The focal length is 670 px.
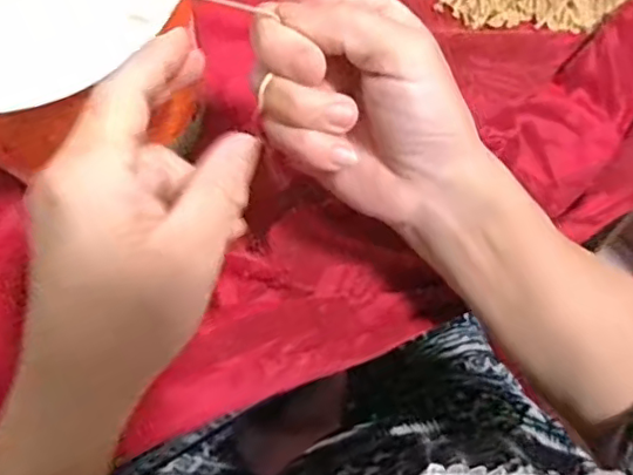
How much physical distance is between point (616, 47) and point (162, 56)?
0.978 ft

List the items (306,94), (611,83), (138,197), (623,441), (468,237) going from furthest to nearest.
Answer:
(611,83) > (623,441) > (468,237) > (306,94) > (138,197)

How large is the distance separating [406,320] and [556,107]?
0.169 meters

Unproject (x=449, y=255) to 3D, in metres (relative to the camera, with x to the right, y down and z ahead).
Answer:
(0.063, 0.008, 0.313)

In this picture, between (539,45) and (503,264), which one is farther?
(539,45)

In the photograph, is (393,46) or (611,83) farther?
(611,83)

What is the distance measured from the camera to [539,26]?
0.445 meters

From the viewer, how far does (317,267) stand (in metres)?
0.370

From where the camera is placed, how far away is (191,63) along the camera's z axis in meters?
0.296

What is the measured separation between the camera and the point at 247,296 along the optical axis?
0.379m

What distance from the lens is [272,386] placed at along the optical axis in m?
0.373

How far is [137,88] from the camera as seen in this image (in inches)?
9.94

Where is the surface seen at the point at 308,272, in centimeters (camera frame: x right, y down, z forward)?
(-0.4, 1.9, 37.0)

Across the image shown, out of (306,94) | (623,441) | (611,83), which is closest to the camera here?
(306,94)

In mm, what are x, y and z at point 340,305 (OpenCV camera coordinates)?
(14, 38, 375)

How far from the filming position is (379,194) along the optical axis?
0.962 feet

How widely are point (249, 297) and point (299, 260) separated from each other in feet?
0.117

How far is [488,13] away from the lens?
1.462 ft

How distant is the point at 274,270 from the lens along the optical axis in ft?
1.221

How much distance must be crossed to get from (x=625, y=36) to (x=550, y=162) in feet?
0.325

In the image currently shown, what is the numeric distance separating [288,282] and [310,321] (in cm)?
2.5

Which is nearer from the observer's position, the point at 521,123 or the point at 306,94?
the point at 306,94

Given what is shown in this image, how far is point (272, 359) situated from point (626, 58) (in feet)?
0.957
